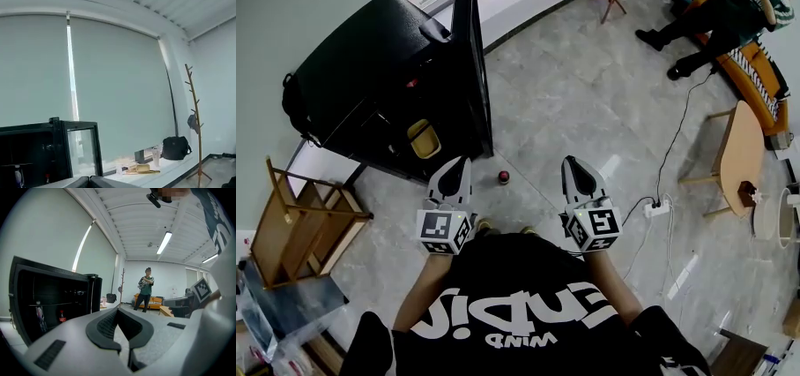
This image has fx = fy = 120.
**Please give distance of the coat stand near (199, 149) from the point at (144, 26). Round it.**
approximately 7 ft

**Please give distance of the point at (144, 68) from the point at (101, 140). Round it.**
approximately 4 ft

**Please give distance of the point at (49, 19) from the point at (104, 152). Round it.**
approximately 6 ft

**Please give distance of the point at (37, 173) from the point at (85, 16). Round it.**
approximately 6 ft

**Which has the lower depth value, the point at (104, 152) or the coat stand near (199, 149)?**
the point at (104, 152)

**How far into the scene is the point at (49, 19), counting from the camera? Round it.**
approximately 4 ft

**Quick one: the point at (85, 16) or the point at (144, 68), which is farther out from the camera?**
the point at (144, 68)

